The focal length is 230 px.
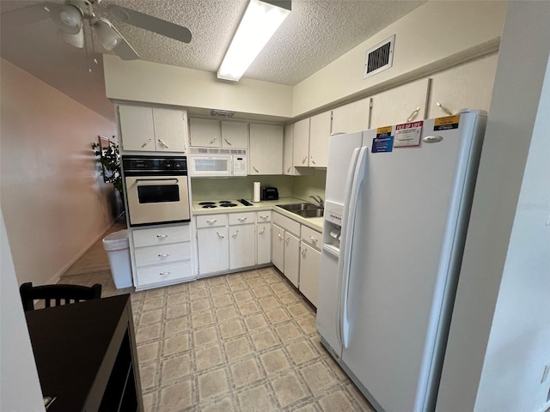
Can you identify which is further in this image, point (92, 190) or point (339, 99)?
point (92, 190)

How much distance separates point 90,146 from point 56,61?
7.98ft

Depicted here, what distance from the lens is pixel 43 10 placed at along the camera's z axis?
1466mm

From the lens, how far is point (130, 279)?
277 cm

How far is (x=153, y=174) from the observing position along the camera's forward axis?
2.51 metres

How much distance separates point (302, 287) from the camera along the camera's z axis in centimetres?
248

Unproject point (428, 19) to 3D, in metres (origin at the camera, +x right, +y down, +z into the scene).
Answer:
(0.94, -1.15, 1.41)

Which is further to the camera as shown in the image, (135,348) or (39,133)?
(39,133)

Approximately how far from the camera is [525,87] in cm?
81

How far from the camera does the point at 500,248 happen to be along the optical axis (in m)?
0.88

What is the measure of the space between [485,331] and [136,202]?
2861 mm

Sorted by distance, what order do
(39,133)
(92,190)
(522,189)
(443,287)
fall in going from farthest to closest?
(92,190) → (39,133) → (443,287) → (522,189)

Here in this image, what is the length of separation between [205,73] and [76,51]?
1123 mm

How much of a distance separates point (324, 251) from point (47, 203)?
11.1 feet

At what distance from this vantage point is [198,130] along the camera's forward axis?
9.73 ft

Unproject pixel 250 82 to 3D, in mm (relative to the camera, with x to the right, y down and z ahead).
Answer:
(-289, -1457, 2707)

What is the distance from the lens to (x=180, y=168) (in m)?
2.61

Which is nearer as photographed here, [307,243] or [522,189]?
[522,189]

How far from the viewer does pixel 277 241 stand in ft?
9.95

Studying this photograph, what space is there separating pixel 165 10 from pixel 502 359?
2688 mm

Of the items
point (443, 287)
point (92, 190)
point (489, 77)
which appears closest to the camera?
point (443, 287)

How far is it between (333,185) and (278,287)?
5.42 feet

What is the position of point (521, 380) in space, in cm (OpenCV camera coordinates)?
(126, 90, 118)
